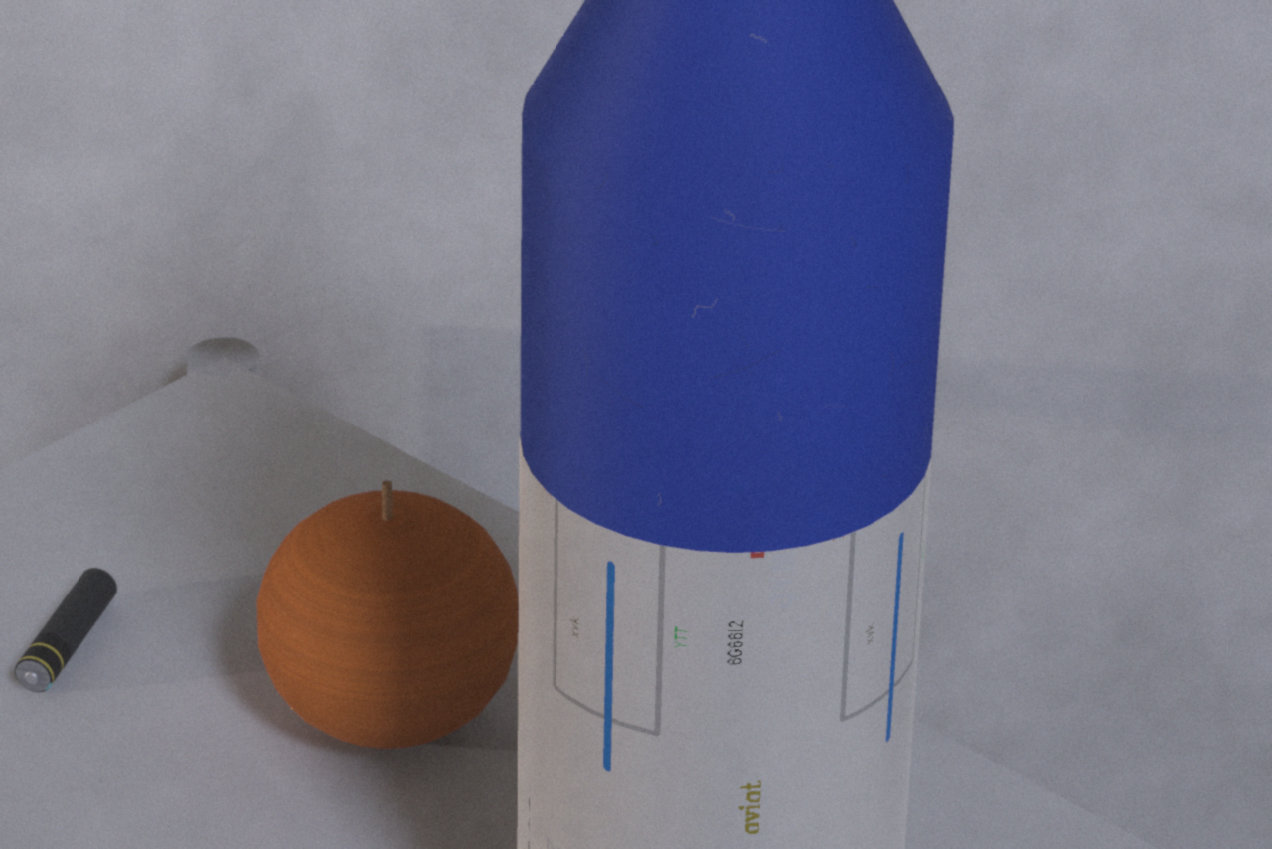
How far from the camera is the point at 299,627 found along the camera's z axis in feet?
3.285

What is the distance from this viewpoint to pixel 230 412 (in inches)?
45.88

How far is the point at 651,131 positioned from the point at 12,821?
0.304 meters

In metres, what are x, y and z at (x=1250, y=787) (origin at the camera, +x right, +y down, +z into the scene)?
(0.206, 0.122, 1.368)

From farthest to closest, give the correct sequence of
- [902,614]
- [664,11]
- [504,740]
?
[504,740] > [902,614] > [664,11]

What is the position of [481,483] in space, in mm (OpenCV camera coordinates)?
(-48, 18, 1259)

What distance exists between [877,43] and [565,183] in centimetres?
6.7

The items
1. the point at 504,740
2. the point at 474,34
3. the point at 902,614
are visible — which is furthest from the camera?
the point at 474,34

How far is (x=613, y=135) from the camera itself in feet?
2.623

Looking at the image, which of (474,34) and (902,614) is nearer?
(902,614)

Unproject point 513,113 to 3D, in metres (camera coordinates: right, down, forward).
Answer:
(-0.036, -0.091, 1.192)

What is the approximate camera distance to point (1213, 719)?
4.429 ft

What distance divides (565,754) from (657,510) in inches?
2.94

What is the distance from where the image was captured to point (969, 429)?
1.274 m

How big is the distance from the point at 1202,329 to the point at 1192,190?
0.050m

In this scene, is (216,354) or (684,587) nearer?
(684,587)

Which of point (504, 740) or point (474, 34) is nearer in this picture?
point (504, 740)

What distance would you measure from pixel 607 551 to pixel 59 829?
22.2 centimetres

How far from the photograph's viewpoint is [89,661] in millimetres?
1062

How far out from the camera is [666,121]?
0.794 meters

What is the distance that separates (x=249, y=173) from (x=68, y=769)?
233 mm

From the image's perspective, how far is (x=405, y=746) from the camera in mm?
1020

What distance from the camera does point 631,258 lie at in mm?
803
